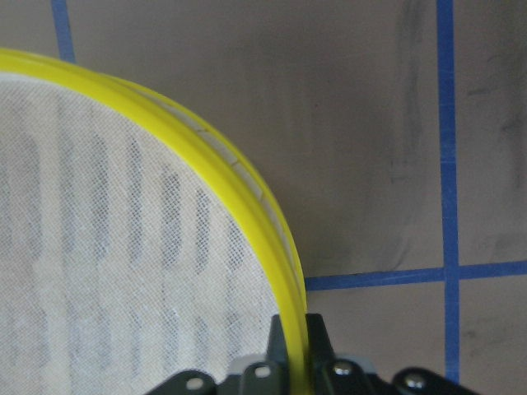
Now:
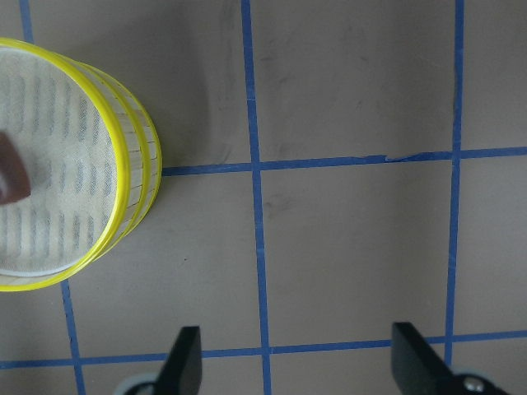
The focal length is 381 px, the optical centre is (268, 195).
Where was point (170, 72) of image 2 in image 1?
[308, 122]
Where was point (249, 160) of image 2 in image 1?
[440, 264]
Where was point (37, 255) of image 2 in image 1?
out of view
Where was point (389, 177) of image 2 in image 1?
out of view
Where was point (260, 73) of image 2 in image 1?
[467, 116]
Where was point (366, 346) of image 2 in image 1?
out of view
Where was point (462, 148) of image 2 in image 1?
out of view
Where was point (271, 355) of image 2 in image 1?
out of view
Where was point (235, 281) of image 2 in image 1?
out of view
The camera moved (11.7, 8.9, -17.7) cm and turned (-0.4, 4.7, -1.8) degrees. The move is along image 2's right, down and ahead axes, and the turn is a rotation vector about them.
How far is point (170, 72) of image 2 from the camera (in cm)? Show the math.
In image 1: (308, 122)
Lens distortion: small
Corrected for the turn = (308, 122) rotated by (0.4, -4.7, 1.8) degrees = (279, 120)
Shift in x = 279 - 170 = 109 px
Pixels from centre = 279 - 268 = 11 px
Depth = (focal length × move right - pixels from centre × move ahead) / shift = (381 × 11.7 - 11 × (-17.7)) / 109 = (4457.7 - (-194.7)) / 109 = 4652.4 / 109 = 42.7 cm
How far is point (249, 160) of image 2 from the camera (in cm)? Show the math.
In image 1: (440, 264)
Lens distortion: small
Corrected for the turn = (440, 264) rotated by (0.4, -4.7, 1.8) degrees = (401, 264)
Shift in x = 401 - 249 = 152 px
Pixels from centre = 401 - 268 = 133 px
Depth = (focal length × move right - pixels from centre × move ahead) / shift = (381 × 11.7 - 133 × (-17.7)) / 152 = (4457.7 - (-2354.1)) / 152 = 6811.8 / 152 = 44.8 cm
